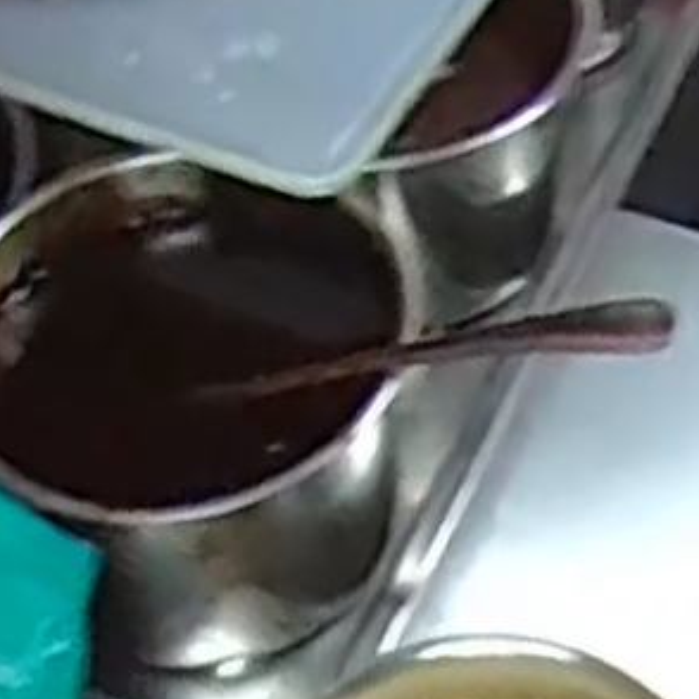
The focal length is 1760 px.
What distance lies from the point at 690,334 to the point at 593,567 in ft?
0.48

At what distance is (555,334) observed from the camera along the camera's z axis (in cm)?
58.1

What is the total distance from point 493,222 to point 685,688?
28.4cm

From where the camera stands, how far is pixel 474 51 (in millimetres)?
783

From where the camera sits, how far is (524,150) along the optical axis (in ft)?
2.59

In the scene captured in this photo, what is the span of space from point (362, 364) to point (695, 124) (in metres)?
1.07

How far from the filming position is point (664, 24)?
921 mm

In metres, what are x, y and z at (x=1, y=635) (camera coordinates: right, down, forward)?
(-0.117, 0.096, 0.591)

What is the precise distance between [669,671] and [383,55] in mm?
370

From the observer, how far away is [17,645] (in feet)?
1.94

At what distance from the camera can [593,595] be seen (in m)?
0.92

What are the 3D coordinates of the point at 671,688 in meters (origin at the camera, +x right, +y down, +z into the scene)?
(0.168, 0.177, 0.921)

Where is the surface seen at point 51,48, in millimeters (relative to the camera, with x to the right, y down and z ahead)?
(-119, -120, 702)

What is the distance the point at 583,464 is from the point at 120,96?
1.064ft

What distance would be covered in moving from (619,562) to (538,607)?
5.0cm

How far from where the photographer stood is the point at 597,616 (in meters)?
0.92

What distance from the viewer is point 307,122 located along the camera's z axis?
716mm

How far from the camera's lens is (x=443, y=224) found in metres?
0.79
